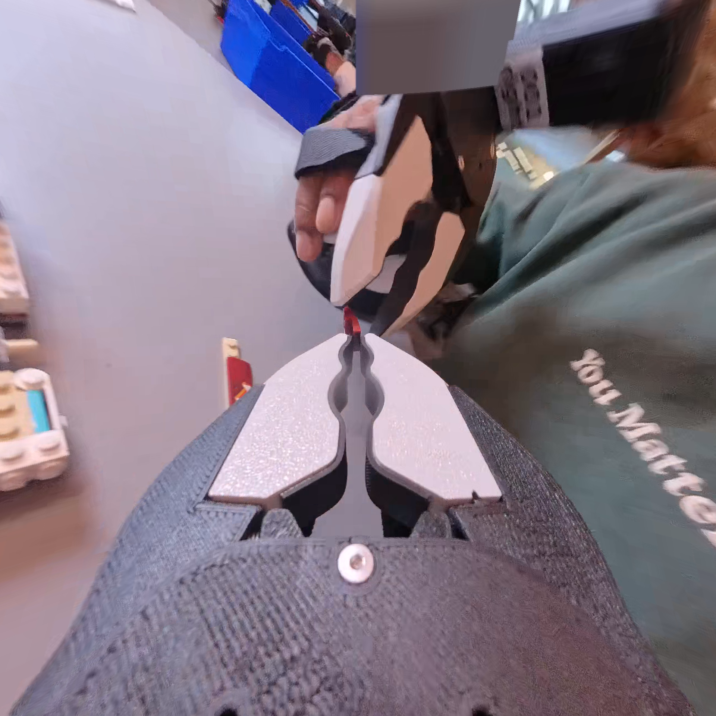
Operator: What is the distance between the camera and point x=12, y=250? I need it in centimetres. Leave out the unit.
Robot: 12.2
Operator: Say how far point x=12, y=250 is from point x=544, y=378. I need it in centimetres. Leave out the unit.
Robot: 31.2
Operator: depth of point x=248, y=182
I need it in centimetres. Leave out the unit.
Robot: 32.2
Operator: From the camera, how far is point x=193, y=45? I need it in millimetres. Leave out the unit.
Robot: 436
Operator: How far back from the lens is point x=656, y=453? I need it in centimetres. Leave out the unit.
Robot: 17.8
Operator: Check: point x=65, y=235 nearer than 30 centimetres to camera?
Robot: yes
